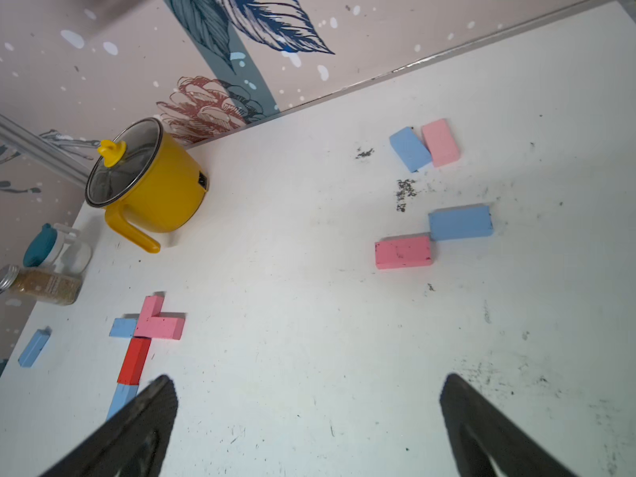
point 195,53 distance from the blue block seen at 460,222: 516 mm
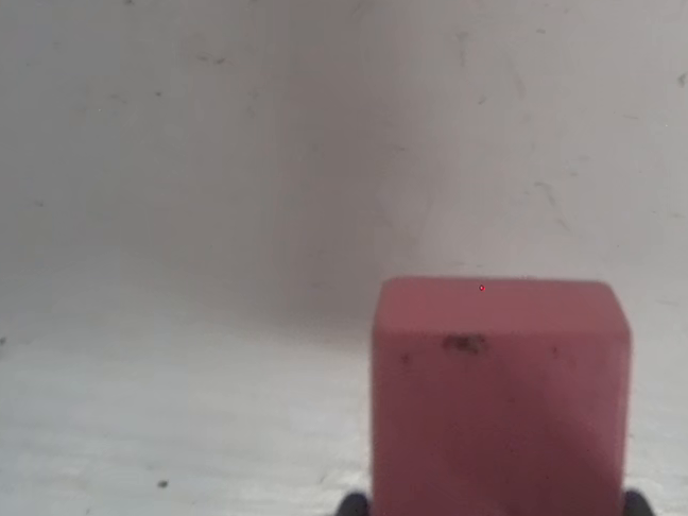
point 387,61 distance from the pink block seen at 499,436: 81 mm
